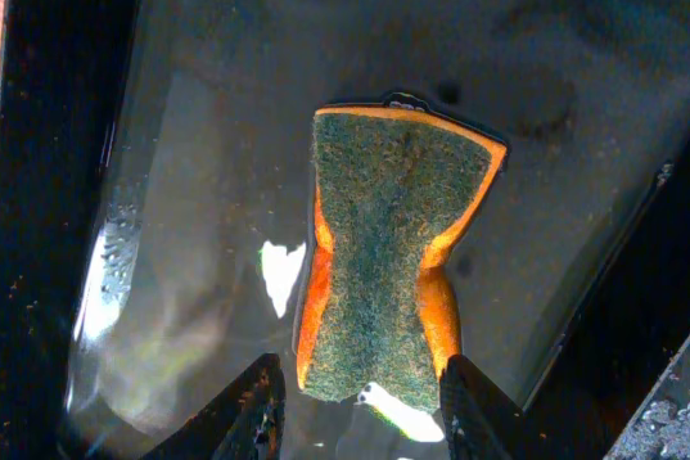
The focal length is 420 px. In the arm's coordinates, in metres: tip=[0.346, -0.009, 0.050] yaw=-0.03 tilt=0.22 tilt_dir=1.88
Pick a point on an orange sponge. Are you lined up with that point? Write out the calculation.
Orange sponge: at (384, 248)
Spot straight below the gripper: (365, 321)
Gap right in the image ≈ 0.004 m
Gap up in the image ≈ 0.023 m
Image right, in the arm's axes = (cos(yaw), sin(yaw)) = (cos(-0.03), sin(-0.03)) = (1.000, -0.030)
Image up, in the arm's axes = (-sin(yaw), cos(yaw)) = (0.030, 1.000)
Move = gap right × image right + gap up × image up = 0.004 × (1.000, -0.030) + 0.023 × (0.030, 1.000) = (0.005, 0.023) m
New position = tip + move = (0.346, -0.009) + (0.005, 0.023) = (0.351, 0.014) m
Distance to move = √(0.005² + 0.023²) = 0.024 m
Lined up (within 0.02 m)? 0.024 ≥ 0.02, so no
